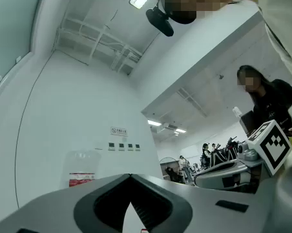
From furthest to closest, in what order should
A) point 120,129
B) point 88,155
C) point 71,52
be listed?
point 71,52 > point 120,129 > point 88,155

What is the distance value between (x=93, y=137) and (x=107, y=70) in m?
1.87

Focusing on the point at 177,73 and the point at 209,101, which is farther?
the point at 209,101

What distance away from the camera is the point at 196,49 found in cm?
132.2

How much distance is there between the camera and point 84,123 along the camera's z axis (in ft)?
3.32

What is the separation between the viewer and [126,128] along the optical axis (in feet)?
4.86

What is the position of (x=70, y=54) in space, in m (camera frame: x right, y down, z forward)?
(-1.485, -1.332, 1.485)

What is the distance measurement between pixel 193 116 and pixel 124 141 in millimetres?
5261

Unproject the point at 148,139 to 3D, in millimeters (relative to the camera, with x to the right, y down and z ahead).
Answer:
(57, 411, 1737)

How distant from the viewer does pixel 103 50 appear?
2.08 metres

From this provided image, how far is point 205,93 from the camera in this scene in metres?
4.28

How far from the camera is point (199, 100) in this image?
4627mm

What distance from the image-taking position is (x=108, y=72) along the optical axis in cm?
220.3

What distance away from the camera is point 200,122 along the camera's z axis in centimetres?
572.6

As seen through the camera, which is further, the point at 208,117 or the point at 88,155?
the point at 208,117

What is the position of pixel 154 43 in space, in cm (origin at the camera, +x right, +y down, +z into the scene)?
(23.9, -181.6, 215.7)

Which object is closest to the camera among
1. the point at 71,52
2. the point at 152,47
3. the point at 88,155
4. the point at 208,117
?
the point at 88,155

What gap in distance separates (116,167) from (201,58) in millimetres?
1855

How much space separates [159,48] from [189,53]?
3.115ft

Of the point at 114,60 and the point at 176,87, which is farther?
the point at 114,60

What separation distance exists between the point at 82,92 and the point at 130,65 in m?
1.91

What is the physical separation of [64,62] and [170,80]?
1.91 m

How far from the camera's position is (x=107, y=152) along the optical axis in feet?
3.38
